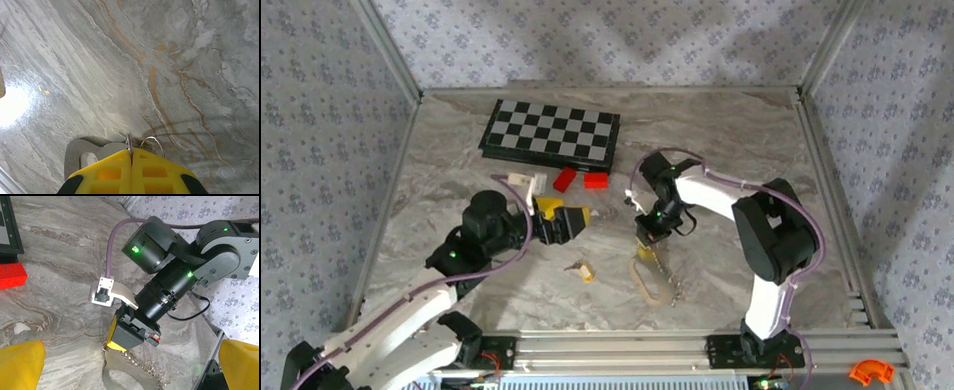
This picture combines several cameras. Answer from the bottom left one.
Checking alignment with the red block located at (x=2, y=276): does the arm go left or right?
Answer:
Left.
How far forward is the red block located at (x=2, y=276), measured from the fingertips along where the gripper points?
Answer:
7 in.
